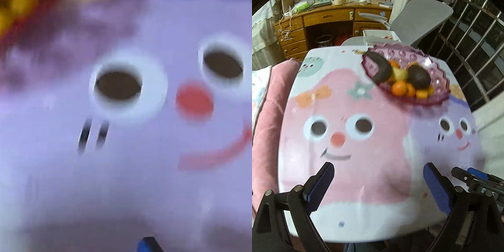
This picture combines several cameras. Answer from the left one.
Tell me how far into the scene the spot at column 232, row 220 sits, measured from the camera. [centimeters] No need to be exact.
19 centimeters
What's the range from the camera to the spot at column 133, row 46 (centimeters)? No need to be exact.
24 centimeters
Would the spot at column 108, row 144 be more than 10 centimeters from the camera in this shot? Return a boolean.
True
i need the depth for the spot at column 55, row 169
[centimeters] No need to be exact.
21 centimeters
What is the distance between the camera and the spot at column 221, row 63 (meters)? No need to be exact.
0.24 meters
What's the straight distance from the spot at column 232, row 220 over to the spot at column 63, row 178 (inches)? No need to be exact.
5 inches
